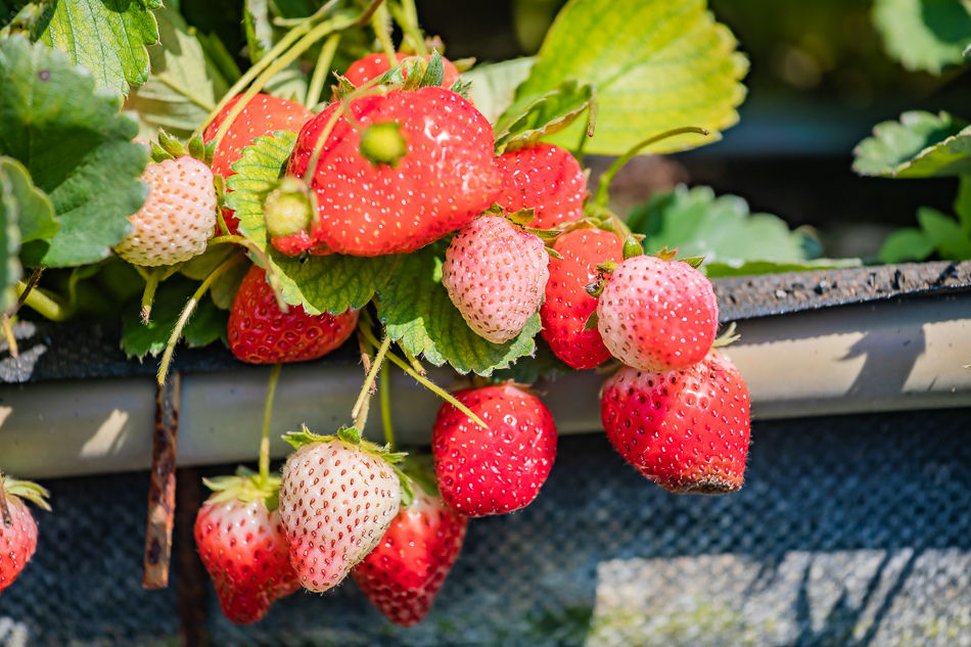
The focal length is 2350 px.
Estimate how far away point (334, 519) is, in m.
0.534
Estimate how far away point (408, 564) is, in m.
0.561
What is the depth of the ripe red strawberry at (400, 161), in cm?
52.0
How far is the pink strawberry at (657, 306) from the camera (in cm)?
52.5
